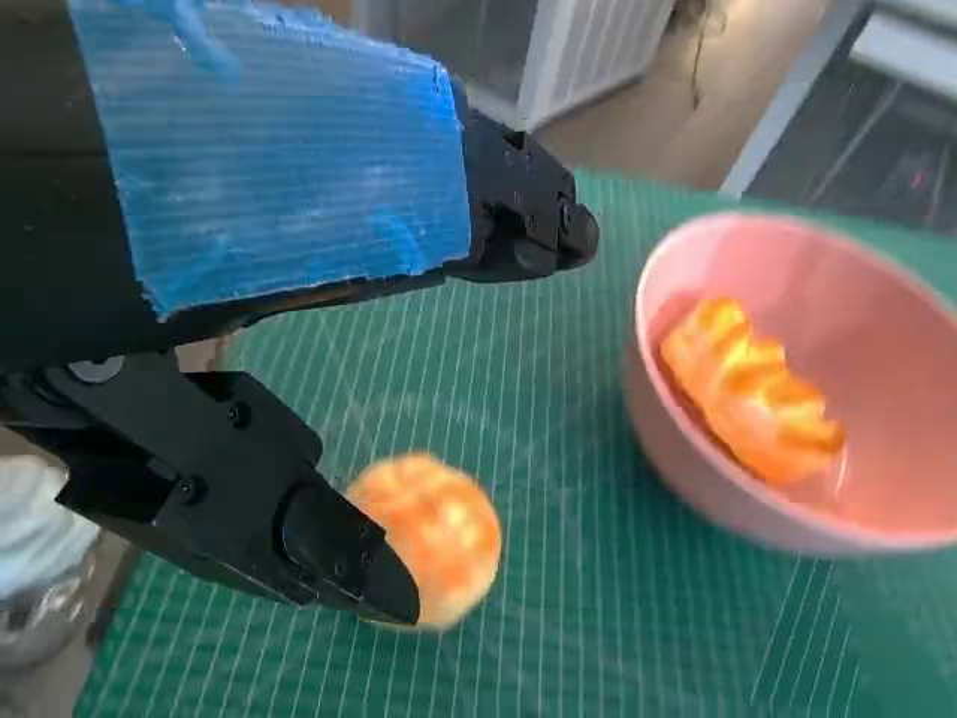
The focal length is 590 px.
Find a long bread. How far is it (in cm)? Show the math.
Position in the image: (749, 392)
Edge pixels: (685, 316), (816, 471)
Span in pixels = √((816 - 685)² + (471 - 316)²) = 203 px
True span ≈ 10.4 cm
Distance from the camera = focal length · true span / span in pixels = 590 · 10.4 / 203 = 30.2 cm
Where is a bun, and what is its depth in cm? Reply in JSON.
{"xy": [435, 536], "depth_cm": 24.8}
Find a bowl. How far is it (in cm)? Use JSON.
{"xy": [882, 382], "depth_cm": 33.3}
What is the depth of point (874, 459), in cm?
31.6
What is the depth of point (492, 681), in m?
0.26
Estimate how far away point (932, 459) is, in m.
0.29
